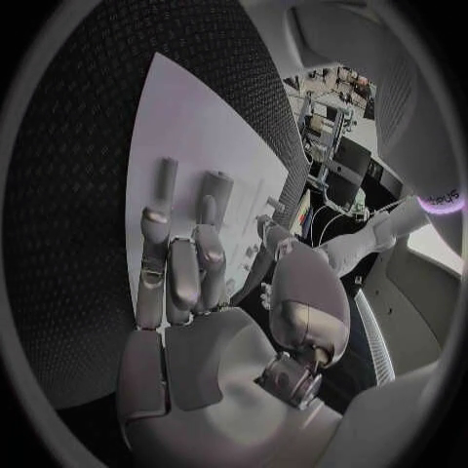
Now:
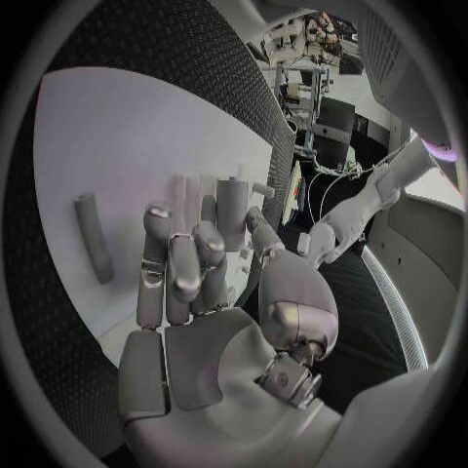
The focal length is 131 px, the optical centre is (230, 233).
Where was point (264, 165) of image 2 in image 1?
[279, 185]
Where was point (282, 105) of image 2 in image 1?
[303, 134]
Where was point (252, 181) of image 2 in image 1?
[267, 195]
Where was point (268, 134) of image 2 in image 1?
[286, 158]
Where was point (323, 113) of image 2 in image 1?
[340, 151]
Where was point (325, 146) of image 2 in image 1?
[336, 183]
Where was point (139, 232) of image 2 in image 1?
[189, 200]
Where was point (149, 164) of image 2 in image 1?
[208, 157]
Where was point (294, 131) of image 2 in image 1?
[310, 161]
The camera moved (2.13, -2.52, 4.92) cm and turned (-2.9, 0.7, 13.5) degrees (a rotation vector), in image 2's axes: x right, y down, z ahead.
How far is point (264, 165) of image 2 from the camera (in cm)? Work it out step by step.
Same point in image 1: (279, 185)
Lens distortion: too large to triangulate
Depth by eye ≈ 28.2 cm
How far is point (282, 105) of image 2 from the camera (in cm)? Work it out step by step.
Same point in image 1: (303, 134)
Lens distortion: too large to triangulate
Depth by eye ≈ 87.3 cm
